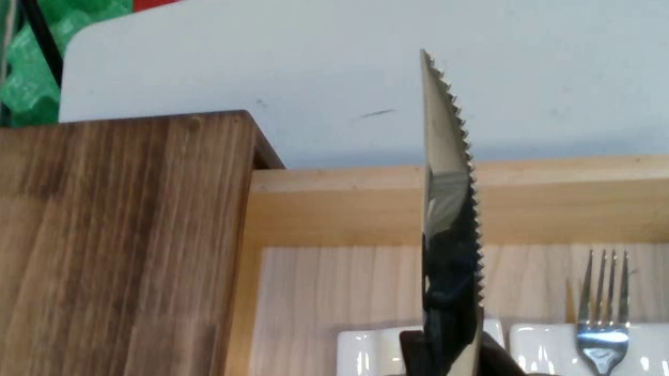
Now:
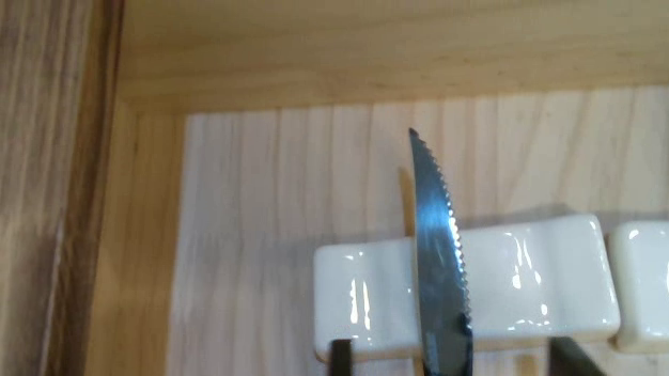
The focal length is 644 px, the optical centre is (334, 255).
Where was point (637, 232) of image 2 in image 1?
[522, 329]
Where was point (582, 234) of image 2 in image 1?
[492, 330]
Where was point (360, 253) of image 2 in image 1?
[365, 336]
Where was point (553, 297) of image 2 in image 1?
hidden
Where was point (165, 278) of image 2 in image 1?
[246, 347]
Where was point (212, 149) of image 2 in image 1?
[277, 269]
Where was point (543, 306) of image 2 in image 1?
hidden
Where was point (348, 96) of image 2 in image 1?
[361, 241]
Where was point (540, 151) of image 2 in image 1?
hidden
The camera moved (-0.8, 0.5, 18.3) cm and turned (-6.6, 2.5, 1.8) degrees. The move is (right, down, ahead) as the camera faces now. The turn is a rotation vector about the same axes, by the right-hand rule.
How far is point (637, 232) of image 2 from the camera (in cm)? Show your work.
Match in image 1: (522, 329)
Lens distortion: small
With the camera's turn undone = (522, 329) rotated by (6.6, -2.5, -1.8) degrees = (492, 249)
Parallax in x = 492 - 637 = -145 px
Pixels from centre = 492 - 334 = 158 px
Depth = (focal length * move right - pixels from centre * move ahead) / parallax = (644 * (-0.8) - 158 * 18.3) / (-145) = (-515.2 - 2891.4) / (-145) = -3406.6 / (-145) = 23.5 cm
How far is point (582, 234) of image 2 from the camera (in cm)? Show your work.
Match in image 1: (492, 330)
Lens distortion: small
With the camera's turn undone = (492, 330) rotated by (6.6, -2.5, -1.8) degrees = (463, 251)
Parallax in x = 463 - 582 = -119 px
Pixels from centre = 463 - 334 = 129 px
Depth = (focal length * move right - pixels from centre * move ahead) / parallax = (644 * (-0.8) - 129 * 18.3) / (-119) = (-515.2 - 2360.7) / (-119) = -2875.9 / (-119) = 24.2 cm
